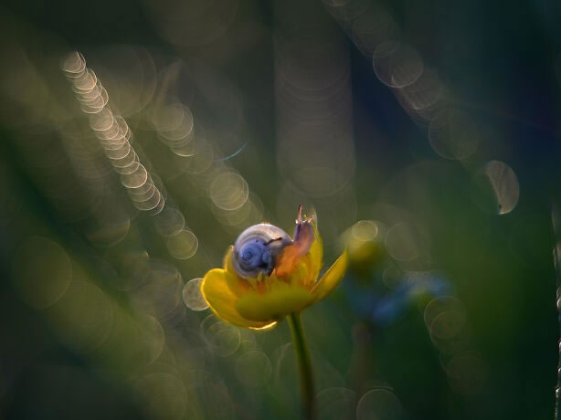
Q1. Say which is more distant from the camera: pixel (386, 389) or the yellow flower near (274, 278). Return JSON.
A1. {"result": "pixel (386, 389)"}

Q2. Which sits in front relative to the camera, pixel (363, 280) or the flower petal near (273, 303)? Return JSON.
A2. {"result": "flower petal near (273, 303)"}

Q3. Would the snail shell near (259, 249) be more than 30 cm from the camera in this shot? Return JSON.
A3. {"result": false}

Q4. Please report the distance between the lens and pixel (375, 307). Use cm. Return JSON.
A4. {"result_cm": 18.9}

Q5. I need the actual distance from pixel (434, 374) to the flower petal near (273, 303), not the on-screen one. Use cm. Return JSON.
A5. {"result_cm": 6.7}

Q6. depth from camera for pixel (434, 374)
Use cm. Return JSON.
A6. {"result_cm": 21.2}

